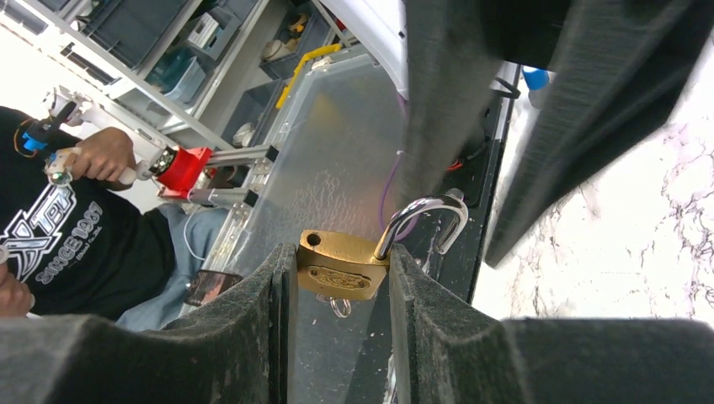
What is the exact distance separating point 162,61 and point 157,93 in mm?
222

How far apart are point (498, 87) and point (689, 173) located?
10.28 inches

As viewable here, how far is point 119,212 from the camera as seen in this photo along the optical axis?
0.922 m

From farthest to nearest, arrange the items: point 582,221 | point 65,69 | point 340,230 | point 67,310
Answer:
point 65,69, point 67,310, point 340,230, point 582,221

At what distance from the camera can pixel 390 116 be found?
0.669 metres

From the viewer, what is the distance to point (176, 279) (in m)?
0.894

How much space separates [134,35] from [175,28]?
22.3cm

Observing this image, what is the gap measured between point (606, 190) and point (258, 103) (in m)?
2.526

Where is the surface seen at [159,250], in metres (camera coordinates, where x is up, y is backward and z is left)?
(-0.114, -0.894, 0.491)

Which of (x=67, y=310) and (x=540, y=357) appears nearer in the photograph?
(x=540, y=357)

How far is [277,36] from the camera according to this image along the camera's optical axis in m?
2.803

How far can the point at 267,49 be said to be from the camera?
2.727 m

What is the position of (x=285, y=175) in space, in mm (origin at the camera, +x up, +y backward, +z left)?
(61, -778, 155)

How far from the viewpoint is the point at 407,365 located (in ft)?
0.256

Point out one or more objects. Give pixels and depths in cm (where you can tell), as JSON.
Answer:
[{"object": "small key ring", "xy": [342, 308]}, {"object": "brass padlock", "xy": [342, 268], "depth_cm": 14.1}]

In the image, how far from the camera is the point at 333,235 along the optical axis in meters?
0.142

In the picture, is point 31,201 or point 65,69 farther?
point 65,69

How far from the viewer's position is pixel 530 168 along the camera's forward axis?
0.099 meters
